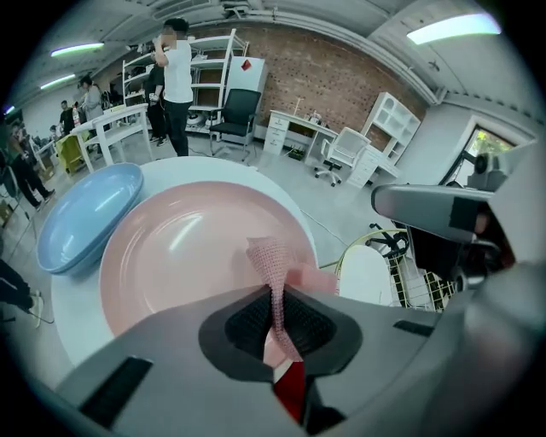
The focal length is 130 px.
Prompt: Please tell me the depth of pixel <219, 107> as seen from the camera. Answer in a sentence.
Response: From the viewpoint of this photo, pixel <219, 107> is 1.65 metres away.

Prompt: Of pixel <360, 169> and pixel <327, 216>, which sits deeper in the scene? Answer in a sentence.
Response: Ranking pixel <360, 169> and pixel <327, 216> by depth, the farther comes out as pixel <360, 169>.

Prompt: Quick one: depth of pixel <316, 222>? Answer in a sentence.
Response: Along the camera's viewing axis, pixel <316, 222> is 1.29 metres out.

Prompt: Depth estimate for pixel <269, 154>, please. Answer in a sentence.
Response: From the viewpoint of this photo, pixel <269, 154> is 2.16 metres away.

Prompt: how far is pixel <327, 216> from pixel <219, 107> in real life
Answer in a sentence.
Response: A string stretched from pixel <219, 107> to pixel <327, 216> would measure 2.39 metres.

Prompt: Which is farther away in this picture, pixel <392, 247> or pixel <316, 181>? Answer in a sentence.
Response: Between pixel <392, 247> and pixel <316, 181>, the more distant from the lens is pixel <316, 181>.

Prompt: Can you measure pixel <269, 154> to pixel <316, 181>? Answer in a sentence.
Response: Pixel <316, 181> lies at a distance from pixel <269, 154> of about 0.99 metres.

